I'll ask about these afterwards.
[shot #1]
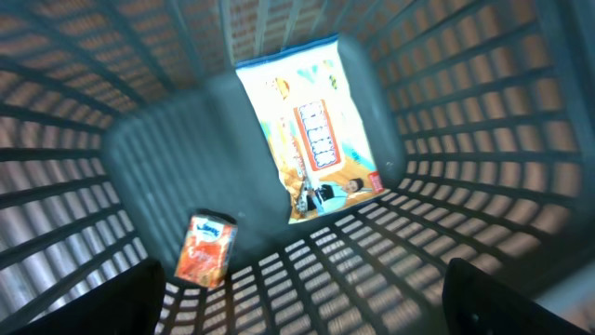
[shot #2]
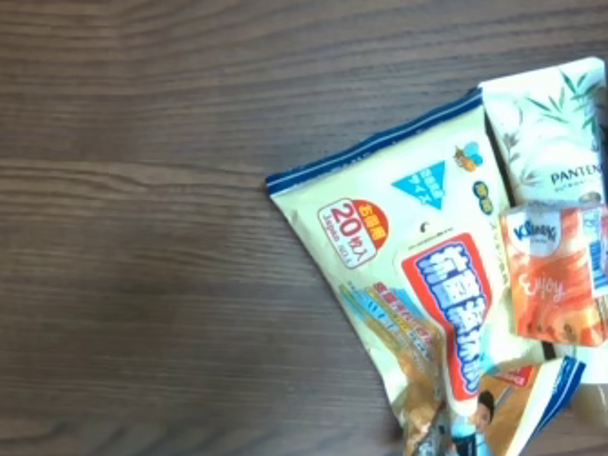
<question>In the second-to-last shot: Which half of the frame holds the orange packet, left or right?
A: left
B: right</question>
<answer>A</answer>
